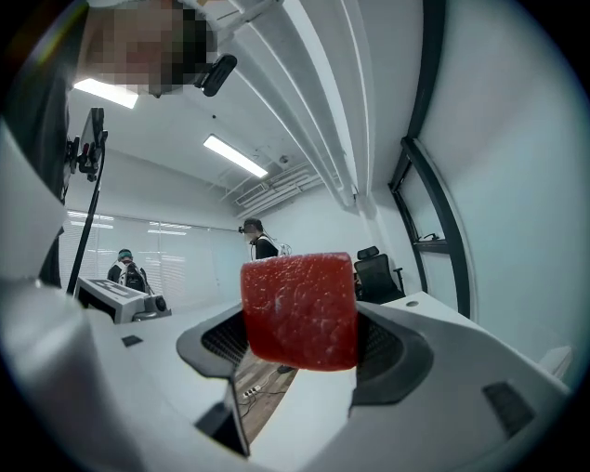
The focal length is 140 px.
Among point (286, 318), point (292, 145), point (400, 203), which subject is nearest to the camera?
point (286, 318)

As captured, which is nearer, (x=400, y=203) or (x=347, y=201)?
(x=400, y=203)

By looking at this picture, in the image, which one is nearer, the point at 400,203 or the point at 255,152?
the point at 400,203

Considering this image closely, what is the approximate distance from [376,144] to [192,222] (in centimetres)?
338.3

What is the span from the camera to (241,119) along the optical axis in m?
1.74

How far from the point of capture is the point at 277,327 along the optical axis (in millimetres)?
63

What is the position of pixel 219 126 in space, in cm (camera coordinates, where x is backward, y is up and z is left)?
(-176.2, 173.9, 120.7)

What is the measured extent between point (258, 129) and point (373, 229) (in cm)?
259.6

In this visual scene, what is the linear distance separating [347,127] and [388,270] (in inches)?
70.80

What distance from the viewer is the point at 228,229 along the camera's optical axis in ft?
11.50

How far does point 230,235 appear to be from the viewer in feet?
11.67

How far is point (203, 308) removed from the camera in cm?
230.0

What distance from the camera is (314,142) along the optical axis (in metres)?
2.42

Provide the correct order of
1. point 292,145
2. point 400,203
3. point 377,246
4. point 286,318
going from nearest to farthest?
point 286,318 < point 400,203 < point 377,246 < point 292,145

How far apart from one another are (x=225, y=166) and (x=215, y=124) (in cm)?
103.1

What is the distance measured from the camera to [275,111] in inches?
27.42

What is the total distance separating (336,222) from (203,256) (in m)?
2.98

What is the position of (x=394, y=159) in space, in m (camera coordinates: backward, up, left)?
(-1.077, 0.736, -0.946)

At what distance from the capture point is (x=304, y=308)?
0.06m

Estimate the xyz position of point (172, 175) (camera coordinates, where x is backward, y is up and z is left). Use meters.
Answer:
(-2.381, 1.330, 2.689)

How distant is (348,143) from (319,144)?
1567 mm

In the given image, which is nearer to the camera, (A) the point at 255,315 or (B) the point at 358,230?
(A) the point at 255,315

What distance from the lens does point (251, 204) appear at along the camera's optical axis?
347.5cm
